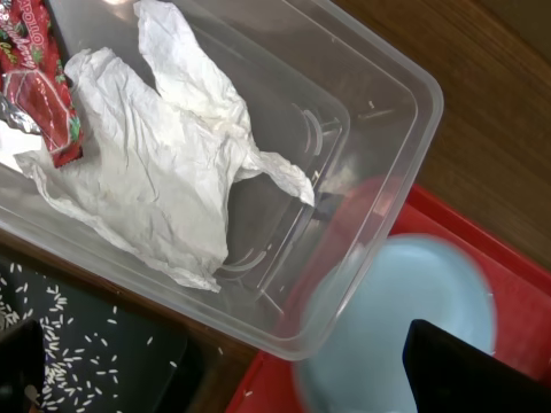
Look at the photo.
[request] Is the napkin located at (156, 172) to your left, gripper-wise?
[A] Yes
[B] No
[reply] A
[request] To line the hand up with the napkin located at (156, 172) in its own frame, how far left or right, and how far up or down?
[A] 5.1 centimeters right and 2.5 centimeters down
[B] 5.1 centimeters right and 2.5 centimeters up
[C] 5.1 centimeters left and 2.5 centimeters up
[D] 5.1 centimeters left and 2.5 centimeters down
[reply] D
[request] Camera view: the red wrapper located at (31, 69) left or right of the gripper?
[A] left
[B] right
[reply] A
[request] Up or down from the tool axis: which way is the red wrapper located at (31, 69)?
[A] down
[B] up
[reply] B
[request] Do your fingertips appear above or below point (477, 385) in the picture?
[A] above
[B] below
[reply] A
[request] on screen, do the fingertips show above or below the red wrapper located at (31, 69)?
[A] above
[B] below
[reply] B
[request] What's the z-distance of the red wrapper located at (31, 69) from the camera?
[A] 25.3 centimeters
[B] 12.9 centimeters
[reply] A
